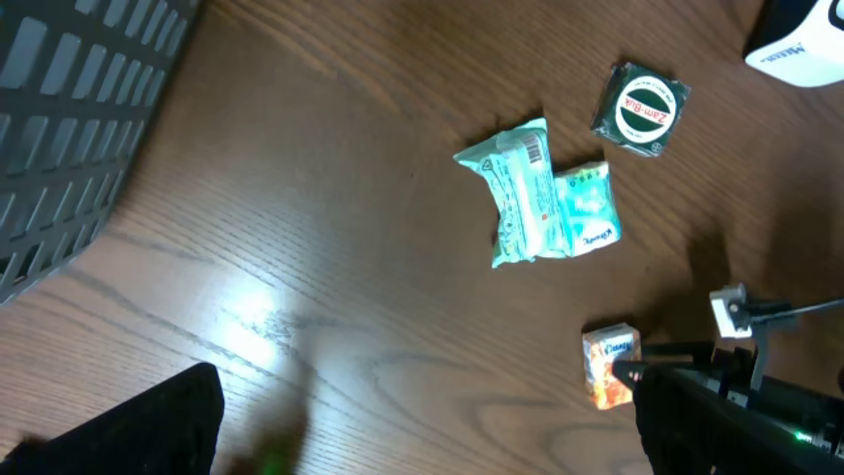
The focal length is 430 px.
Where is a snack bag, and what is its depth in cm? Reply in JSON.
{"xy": [508, 158], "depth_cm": 34.5}
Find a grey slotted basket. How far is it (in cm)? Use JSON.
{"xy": [89, 50], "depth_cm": 20.0}
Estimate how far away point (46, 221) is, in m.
0.23
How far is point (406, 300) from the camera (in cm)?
39.0
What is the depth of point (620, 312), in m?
0.43
